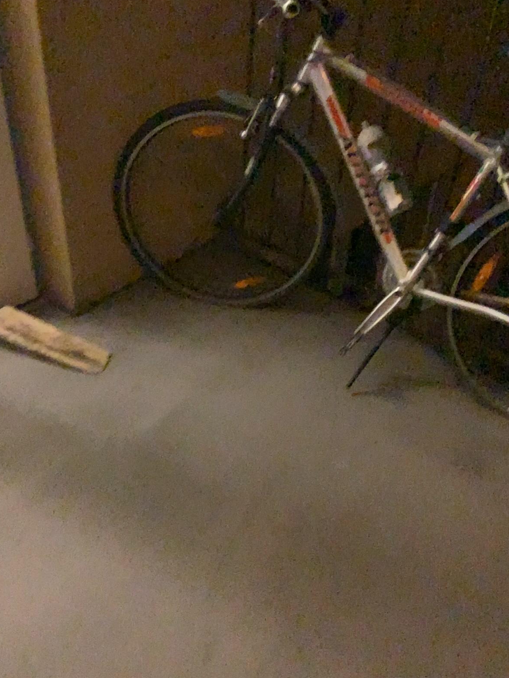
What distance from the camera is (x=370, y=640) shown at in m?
1.38

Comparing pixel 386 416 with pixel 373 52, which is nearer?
pixel 386 416

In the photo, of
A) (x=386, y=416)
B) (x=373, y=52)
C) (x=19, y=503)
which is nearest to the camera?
(x=19, y=503)

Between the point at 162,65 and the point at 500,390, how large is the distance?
4.58 feet

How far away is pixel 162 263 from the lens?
8.08ft

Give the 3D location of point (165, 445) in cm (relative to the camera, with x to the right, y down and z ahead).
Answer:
(-23, 28, 178)

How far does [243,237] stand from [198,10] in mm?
830

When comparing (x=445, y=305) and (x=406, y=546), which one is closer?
(x=406, y=546)

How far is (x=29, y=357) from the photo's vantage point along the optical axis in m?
2.05

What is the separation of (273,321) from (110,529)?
36.6 inches

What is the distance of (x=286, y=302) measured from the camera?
238 cm

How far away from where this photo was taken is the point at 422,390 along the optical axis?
2029 mm

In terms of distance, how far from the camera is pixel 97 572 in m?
1.48

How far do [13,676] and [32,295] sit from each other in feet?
4.06

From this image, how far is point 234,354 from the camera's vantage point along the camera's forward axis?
6.91 ft

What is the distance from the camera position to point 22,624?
1.37 m

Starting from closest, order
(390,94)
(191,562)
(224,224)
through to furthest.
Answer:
1. (191,562)
2. (390,94)
3. (224,224)

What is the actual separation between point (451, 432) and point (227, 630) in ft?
2.77

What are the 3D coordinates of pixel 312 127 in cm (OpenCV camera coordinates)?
(17, -63, 207)

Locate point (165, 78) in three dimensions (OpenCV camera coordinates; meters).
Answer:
(-0.27, -0.80, 2.15)

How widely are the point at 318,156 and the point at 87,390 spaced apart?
3.18 feet

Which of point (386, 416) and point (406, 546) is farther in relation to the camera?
point (386, 416)

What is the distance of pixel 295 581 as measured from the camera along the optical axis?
4.85ft
